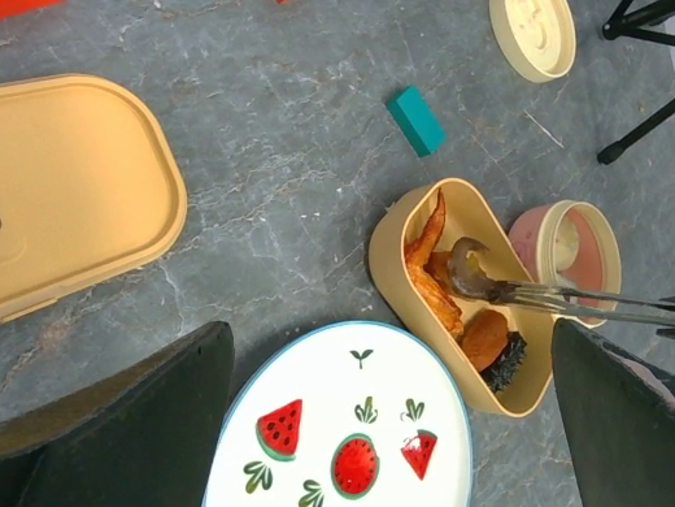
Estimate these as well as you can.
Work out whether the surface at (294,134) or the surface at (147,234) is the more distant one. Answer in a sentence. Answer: Of the two, the surface at (294,134) and the surface at (147,234), the farther is the surface at (294,134).
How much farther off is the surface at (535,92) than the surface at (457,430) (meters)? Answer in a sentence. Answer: In this image, the surface at (535,92) is behind the surface at (457,430) by roughly 0.137 metres.
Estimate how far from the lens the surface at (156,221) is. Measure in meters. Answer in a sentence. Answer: From the lens, the surface at (156,221) is about 0.312 metres away.
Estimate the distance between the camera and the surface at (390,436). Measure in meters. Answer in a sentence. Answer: The photo places the surface at (390,436) at a depth of 0.382 metres.
